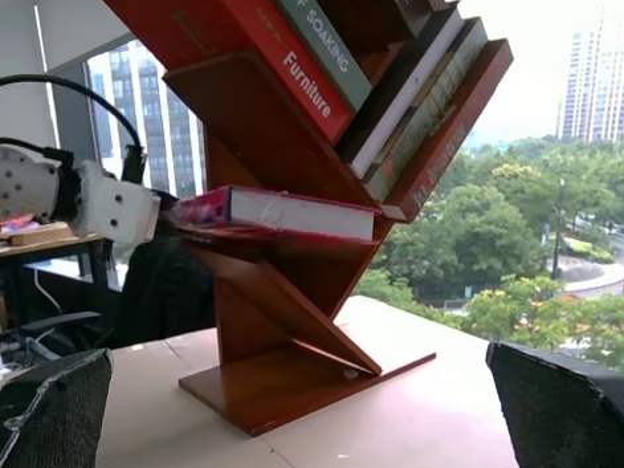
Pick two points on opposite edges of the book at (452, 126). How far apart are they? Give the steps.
Actual span ≈ 19.0 cm
Edges: (394, 219), (506, 41)
Span in the image = √((506 - 394)² + (219 - 41)²) = 210 px
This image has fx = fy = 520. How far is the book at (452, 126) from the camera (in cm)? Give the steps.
Depth = focal length · actual span / span in the image = 520 · 19.0 / 210 = 47.0 cm
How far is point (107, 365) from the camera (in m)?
0.101
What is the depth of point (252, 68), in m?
0.380
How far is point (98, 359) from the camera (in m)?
0.096
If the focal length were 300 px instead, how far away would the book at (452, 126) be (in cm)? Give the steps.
Depth = focal length · actual span / span in the image = 300 · 19.0 / 210 = 27.1 cm
